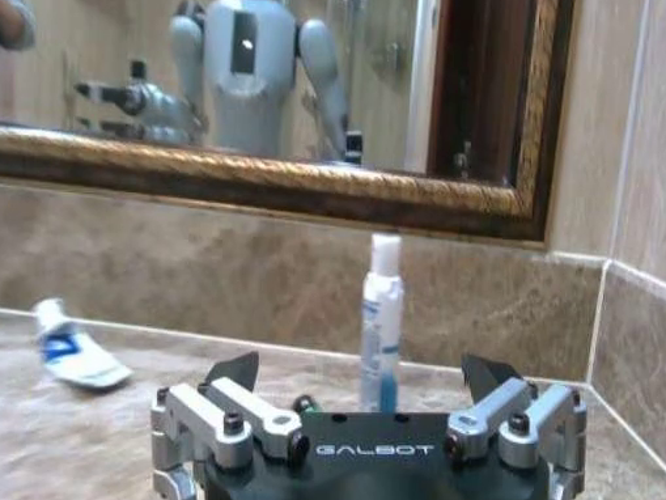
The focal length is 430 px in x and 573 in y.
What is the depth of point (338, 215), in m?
0.526
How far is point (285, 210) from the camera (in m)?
0.528
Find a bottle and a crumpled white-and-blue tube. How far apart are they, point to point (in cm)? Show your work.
Bottle: at (377, 321), depth ≈ 40.2 cm
Crumpled white-and-blue tube: at (80, 354), depth ≈ 46.6 cm
Offset across the image ≈ 32.2 cm
Depth offset = 46.6 − 40.2 = 6.4 cm
Distance = √(offset across the image² + depth offset²) = √(32.2² + 6.4²) = 32.8 cm
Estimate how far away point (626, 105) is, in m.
0.518
